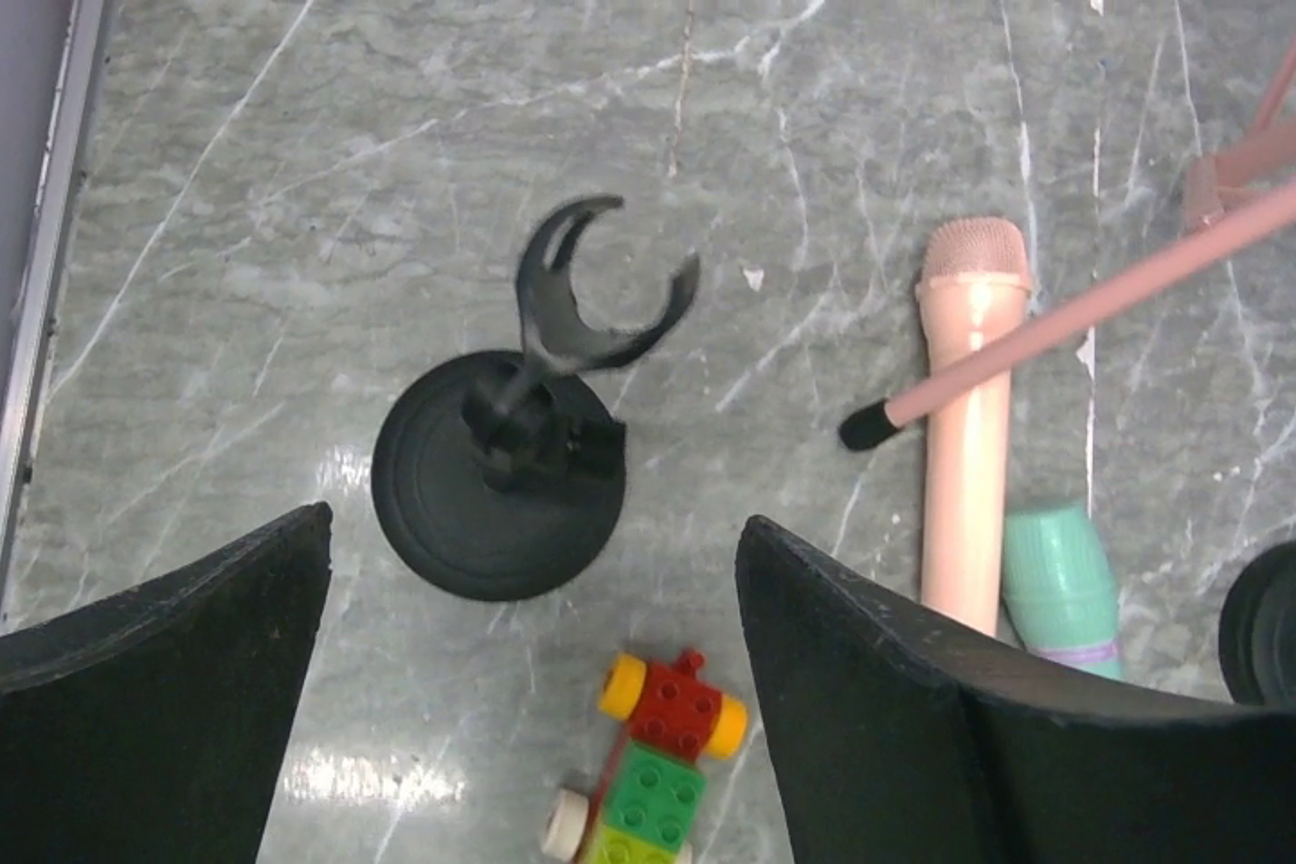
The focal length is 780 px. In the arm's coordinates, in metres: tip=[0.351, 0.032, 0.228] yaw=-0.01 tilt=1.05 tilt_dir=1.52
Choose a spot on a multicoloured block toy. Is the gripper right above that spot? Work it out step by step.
Multicoloured block toy: pixel (625, 827)
Going straight down, the gripper lands at: (512, 549)
Error right in the image ≈ 0.046 m
Error up in the image ≈ -0.109 m
Image right, in the arm's axes = (cos(yaw), sin(yaw)) = (cos(-0.01), sin(-0.01)) = (1.000, -0.010)
Image up, in the arm's axes = (-sin(yaw), cos(yaw)) = (0.010, 1.000)
Move = error right × image right + error up × image up = 0.046 × (1.000, -0.010) + (-0.109) × (0.010, 1.000) = (0.045, -0.109) m
New position = tip + move = (0.351, 0.032) + (0.045, -0.109) = (0.396, -0.077) m
Distance to move = √(0.045² + (-0.109)²) = 0.118 m
Lined up (within 0.02 m)? 0.118 ≥ 0.02, so no
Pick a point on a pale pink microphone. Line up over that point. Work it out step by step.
Pale pink microphone: pixel (976, 274)
Going straight down, the gripper lands at: (512, 549)
Error right in the image ≈ 0.203 m
Error up in the image ≈ 0.123 m
Image right, in the arm's axes = (cos(yaw), sin(yaw)) = (cos(-0.01), sin(-0.01)) = (1.000, -0.010)
Image up, in the arm's axes = (-sin(yaw), cos(yaw)) = (0.010, 1.000)
Move = error right × image right + error up × image up = 0.203 × (1.000, -0.010) + 0.123 × (0.010, 1.000) = (0.204, 0.121) m
New position = tip + move = (0.351, 0.032) + (0.204, 0.121) = (0.555, 0.153) m
Distance to move = √(0.204² + 0.121²) = 0.237 m
Lined up before moving (within 0.02 m)? 0.237 ≥ 0.02, so no
